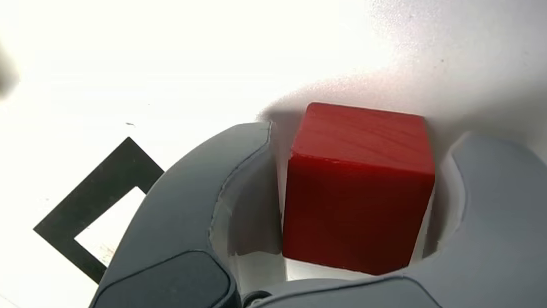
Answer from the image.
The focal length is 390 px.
A grasp on the red cube requires a jaw opening of about 0.04 m.
The red cube is at a depth of 0.11 m.
